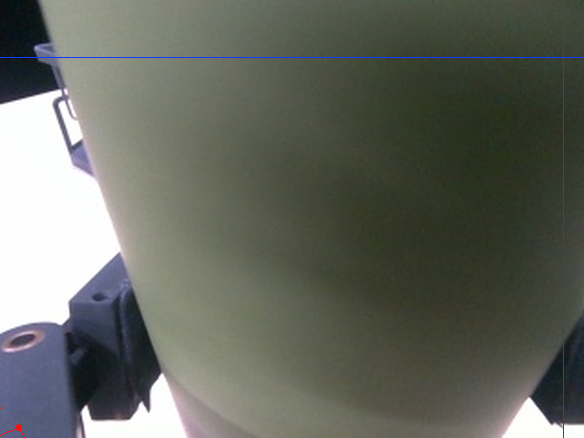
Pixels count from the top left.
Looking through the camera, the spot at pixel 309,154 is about 4 cm away.
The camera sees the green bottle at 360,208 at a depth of 4 cm.
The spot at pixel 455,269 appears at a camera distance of 4 cm.
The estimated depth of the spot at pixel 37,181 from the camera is 35 cm.
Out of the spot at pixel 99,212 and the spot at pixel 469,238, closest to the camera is the spot at pixel 469,238.
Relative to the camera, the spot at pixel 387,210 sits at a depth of 4 cm.
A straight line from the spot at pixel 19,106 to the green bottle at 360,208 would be 60 cm long.
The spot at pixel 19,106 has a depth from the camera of 50 cm.
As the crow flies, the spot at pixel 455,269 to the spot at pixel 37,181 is 39 cm.
